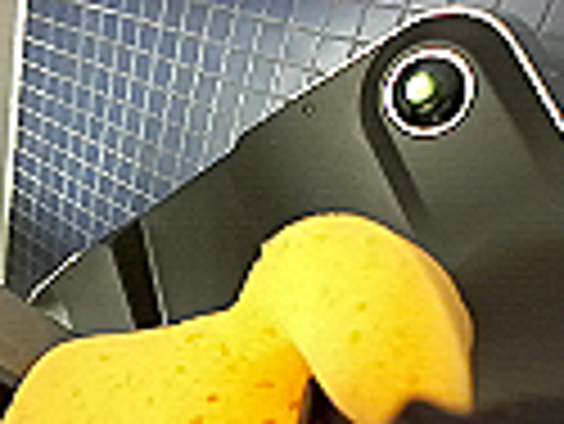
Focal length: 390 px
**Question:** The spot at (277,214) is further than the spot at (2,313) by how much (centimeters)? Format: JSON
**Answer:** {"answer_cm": 11.6}

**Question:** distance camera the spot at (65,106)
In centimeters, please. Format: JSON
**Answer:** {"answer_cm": 88.3}

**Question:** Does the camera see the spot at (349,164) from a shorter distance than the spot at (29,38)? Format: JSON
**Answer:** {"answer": true}

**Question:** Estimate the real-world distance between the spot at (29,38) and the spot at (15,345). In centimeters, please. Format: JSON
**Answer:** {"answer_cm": 95.5}

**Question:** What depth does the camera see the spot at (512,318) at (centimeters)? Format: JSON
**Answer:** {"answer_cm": 23.0}

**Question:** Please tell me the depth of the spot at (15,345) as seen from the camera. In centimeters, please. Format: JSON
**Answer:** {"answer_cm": 20.5}

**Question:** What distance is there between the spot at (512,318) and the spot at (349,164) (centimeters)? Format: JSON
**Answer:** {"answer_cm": 14.2}

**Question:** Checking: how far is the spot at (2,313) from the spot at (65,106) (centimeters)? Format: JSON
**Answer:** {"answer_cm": 80.8}

